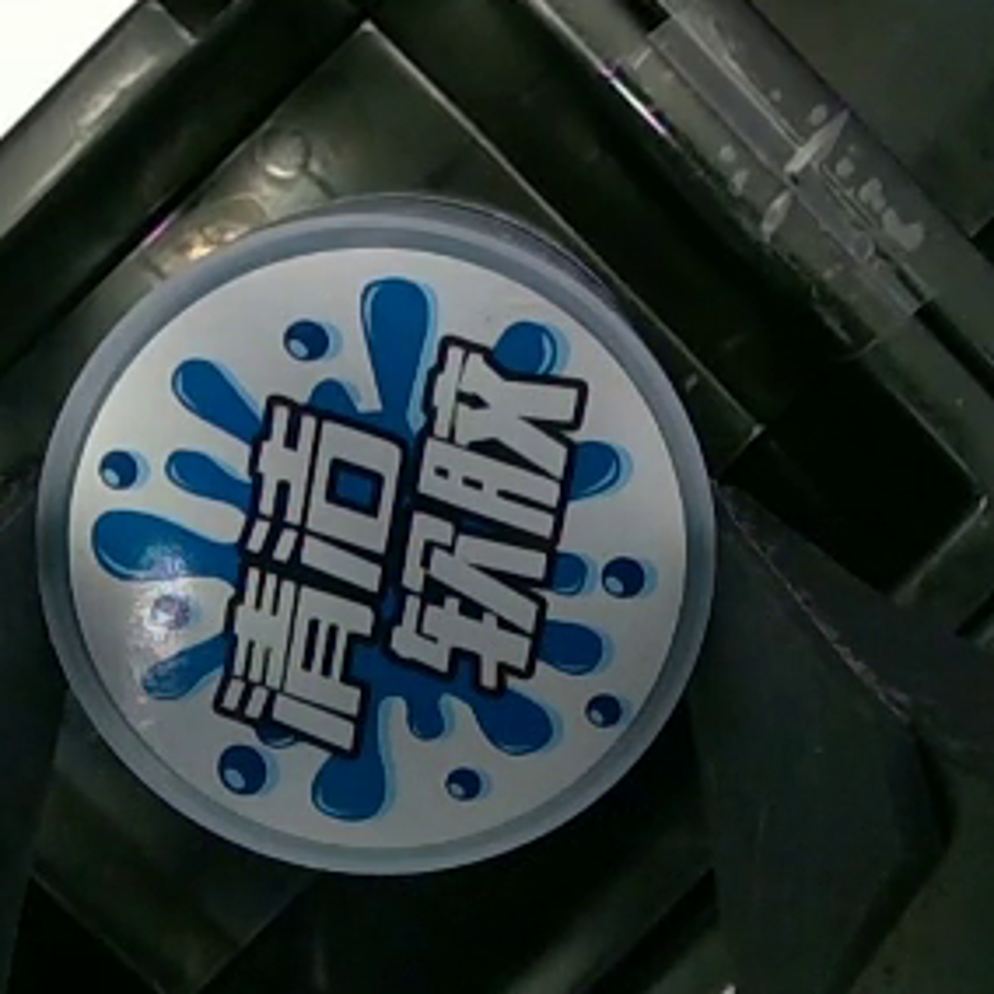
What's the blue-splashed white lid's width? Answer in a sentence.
The blue-splashed white lid measures 6.2 centimeters across.

